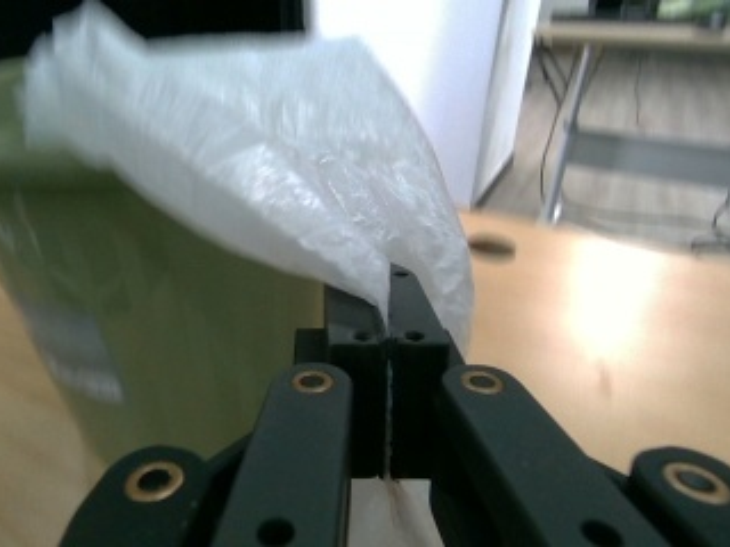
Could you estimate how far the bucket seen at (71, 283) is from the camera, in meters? 0.171
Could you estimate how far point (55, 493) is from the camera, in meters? 0.255
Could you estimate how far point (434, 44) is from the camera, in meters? 1.728
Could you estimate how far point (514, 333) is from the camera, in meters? 0.395
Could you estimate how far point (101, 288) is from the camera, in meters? 0.173
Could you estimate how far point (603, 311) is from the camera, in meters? 0.427
